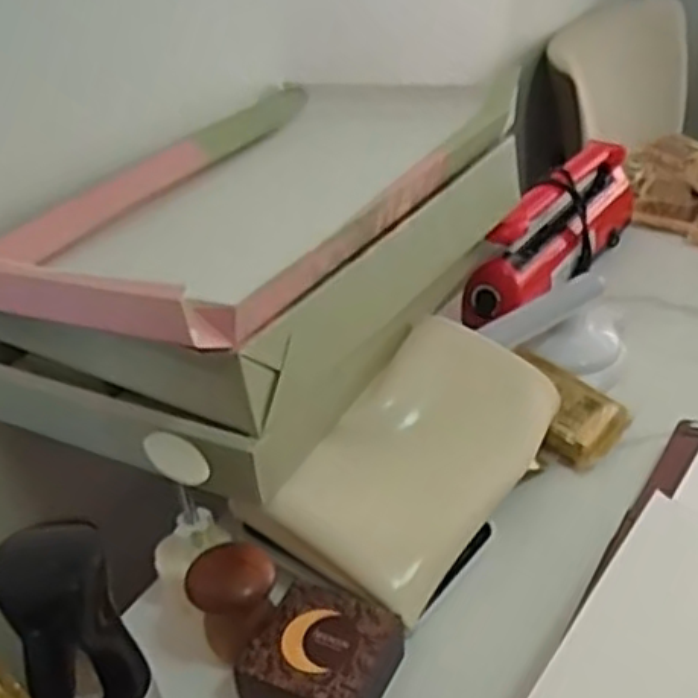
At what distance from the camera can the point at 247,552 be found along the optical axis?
61.2 centimetres

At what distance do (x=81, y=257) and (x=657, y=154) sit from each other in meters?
0.784

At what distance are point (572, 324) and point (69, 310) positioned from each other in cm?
47.0

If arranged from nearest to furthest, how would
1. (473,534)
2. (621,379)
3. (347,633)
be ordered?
(347,633), (473,534), (621,379)

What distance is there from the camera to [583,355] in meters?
0.852

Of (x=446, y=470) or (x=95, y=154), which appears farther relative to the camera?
(x=95, y=154)

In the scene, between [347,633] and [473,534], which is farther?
[473,534]

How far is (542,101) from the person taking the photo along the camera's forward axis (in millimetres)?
1497

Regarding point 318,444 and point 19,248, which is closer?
point 318,444

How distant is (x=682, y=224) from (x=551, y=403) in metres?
0.460

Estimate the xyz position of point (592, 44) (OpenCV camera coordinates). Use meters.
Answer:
(0.406, -0.502, 1.512)

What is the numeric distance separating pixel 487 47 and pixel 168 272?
0.727 m

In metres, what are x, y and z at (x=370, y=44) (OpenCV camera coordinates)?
(0.028, -0.387, 1.173)

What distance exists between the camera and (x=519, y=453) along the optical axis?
691 millimetres

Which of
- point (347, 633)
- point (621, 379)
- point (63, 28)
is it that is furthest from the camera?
point (621, 379)

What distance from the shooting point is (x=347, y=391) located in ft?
2.319

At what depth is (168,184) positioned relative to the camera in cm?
88.5

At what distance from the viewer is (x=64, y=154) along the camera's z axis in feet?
2.678

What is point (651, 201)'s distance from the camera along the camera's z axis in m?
1.113

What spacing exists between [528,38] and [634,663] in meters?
1.138

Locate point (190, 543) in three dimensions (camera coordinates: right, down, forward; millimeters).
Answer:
(-118, 145, 648)

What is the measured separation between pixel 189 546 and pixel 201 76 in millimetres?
540

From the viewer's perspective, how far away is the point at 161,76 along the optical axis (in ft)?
2.976
